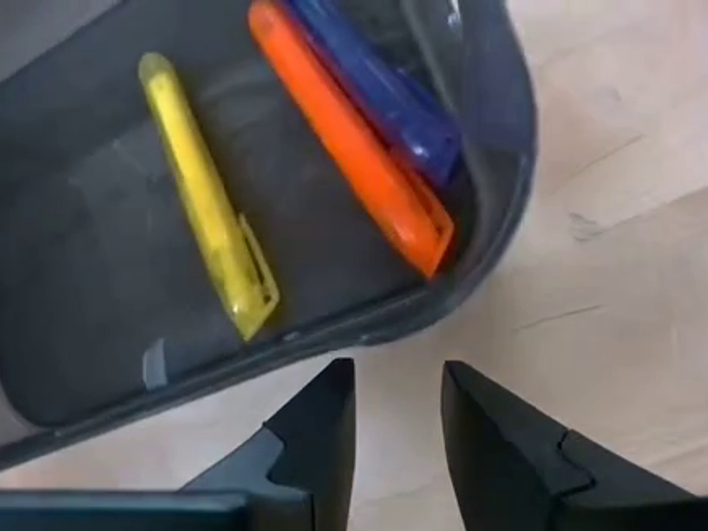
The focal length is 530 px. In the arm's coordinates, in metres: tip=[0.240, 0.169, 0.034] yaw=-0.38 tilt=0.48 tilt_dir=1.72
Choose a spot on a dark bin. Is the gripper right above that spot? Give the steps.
Dark bin: at (500, 146)
Spot straight below the gripper: (429, 373)
Gap right in the picture ≈ 0.020 m
Gap up in the picture ≈ 0.060 m
Picture right, in the arm's axes = (cos(yaw), sin(yaw)) = (cos(-0.38), sin(-0.38)) = (0.929, -0.371)
Picture up, in the arm's axes = (-sin(yaw), cos(yaw)) = (0.371, 0.929)
Move = gap right · picture right + gap up · picture up = 0.020 · (0.929, -0.371) + 0.060 · (0.371, 0.929) = (0.041, 0.048) m
Target = tip + move = (0.240, 0.169) + (0.041, 0.048) = (0.281, 0.217) m
Distance to move = √(0.041² + 0.048²) = 0.063 m
Lined up (within 0.02 m)? 0.063 ≥ 0.02, so no
